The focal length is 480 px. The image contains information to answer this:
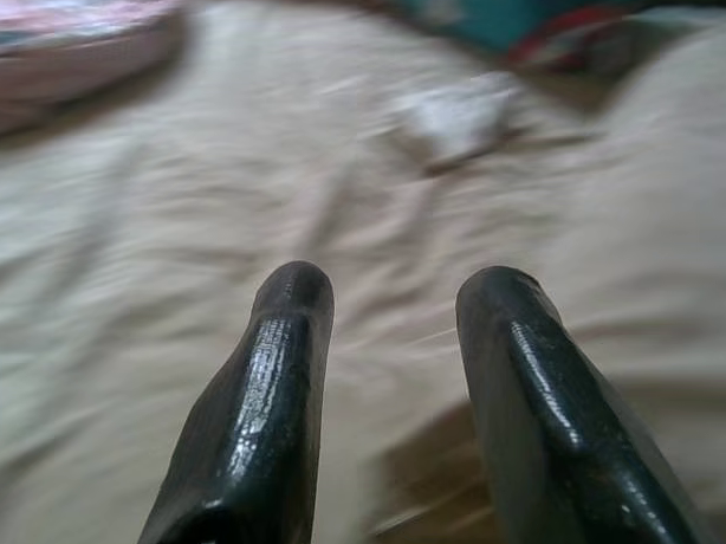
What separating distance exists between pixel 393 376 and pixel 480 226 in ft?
0.54

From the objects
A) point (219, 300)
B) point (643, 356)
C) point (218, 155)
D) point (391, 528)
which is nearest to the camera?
point (643, 356)

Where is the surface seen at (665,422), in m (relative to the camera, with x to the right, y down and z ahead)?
(0.113, 0.056, 0.177)

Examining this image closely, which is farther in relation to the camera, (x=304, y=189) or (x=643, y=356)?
(x=304, y=189)

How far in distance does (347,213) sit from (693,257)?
0.798 feet

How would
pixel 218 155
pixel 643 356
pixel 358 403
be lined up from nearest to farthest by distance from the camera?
pixel 643 356 → pixel 358 403 → pixel 218 155

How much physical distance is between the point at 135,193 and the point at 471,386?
15.42 inches

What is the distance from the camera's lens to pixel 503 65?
55.8 centimetres

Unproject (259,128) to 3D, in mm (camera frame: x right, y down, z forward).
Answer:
(-105, -146, 481)

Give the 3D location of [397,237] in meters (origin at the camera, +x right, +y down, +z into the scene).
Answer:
(0.028, -0.028, 0.380)

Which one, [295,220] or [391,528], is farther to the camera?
[295,220]

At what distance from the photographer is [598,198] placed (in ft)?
1.04

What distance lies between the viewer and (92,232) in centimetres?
37.3

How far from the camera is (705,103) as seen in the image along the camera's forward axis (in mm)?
357

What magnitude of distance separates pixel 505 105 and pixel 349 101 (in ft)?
0.54

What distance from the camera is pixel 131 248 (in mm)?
362

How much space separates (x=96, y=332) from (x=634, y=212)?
34.2cm

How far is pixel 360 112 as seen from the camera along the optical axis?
501mm

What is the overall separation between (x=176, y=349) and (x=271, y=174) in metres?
0.19

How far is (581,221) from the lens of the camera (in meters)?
0.31

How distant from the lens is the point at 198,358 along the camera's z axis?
0.30 m

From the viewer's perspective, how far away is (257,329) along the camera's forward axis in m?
0.07

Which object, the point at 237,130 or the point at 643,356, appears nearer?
the point at 643,356
